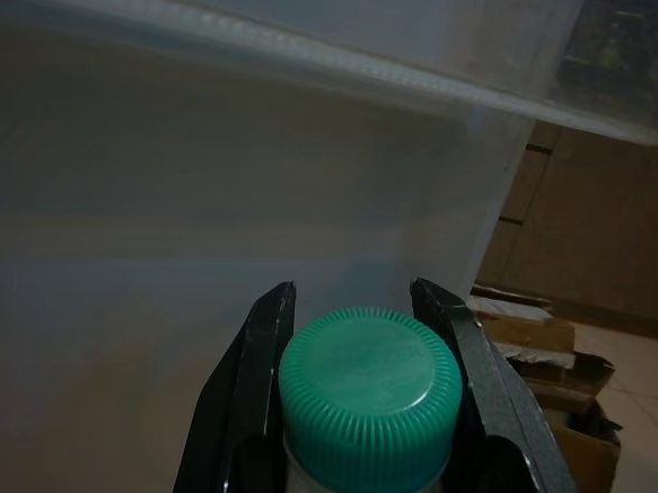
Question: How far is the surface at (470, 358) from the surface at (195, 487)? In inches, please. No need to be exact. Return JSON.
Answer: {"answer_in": 2}

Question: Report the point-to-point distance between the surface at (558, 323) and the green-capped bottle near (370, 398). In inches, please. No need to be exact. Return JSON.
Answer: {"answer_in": 33}

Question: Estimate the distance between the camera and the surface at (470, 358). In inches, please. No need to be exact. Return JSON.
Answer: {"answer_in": 3}

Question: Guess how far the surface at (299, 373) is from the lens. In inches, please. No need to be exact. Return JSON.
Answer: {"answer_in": 3}

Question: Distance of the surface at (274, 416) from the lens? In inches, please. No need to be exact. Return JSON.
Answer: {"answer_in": 3}

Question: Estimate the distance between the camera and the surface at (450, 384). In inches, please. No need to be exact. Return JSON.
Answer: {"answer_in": 3}

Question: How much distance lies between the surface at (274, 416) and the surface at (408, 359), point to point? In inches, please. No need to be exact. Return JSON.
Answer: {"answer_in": 1}

